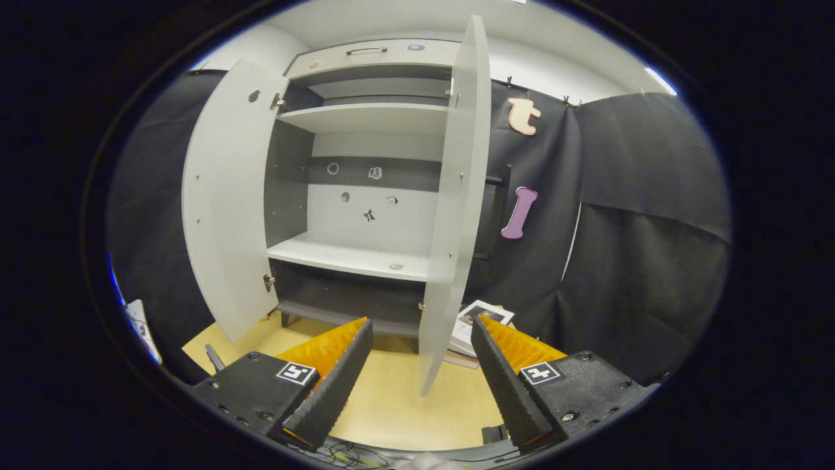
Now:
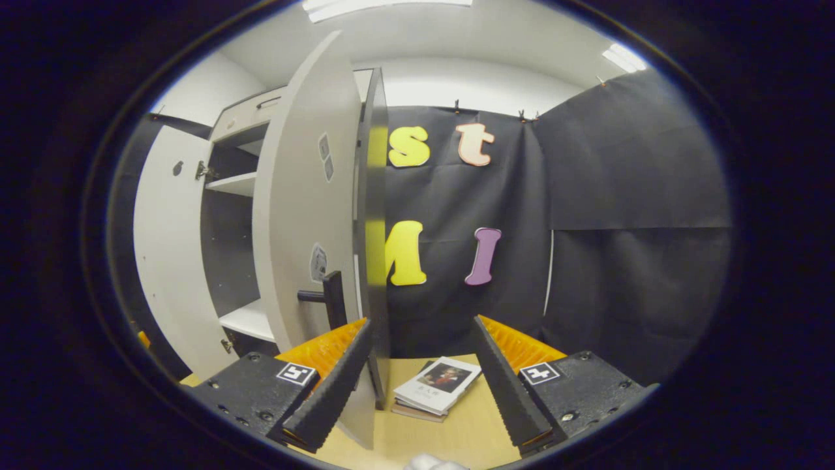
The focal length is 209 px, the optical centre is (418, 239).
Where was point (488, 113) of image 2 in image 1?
[536, 92]
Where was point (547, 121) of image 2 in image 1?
[589, 110]
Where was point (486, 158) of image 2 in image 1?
[533, 129]
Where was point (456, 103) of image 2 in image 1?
[509, 79]
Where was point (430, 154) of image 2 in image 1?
hidden
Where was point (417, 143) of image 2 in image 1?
hidden
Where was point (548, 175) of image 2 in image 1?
[583, 155]
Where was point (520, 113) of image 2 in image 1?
[565, 98]
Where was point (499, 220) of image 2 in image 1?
[537, 183]
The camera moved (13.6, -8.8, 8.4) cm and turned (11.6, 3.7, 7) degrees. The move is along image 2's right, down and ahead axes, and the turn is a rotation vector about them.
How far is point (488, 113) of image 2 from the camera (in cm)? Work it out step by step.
Same point in image 1: (536, 92)
Lens distortion: too large to triangulate
Depth by eye ~ 86.2 cm
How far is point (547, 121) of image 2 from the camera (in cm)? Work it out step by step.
Same point in image 1: (589, 110)
Lens distortion: too large to triangulate
Depth by eye ~ 72.0 cm
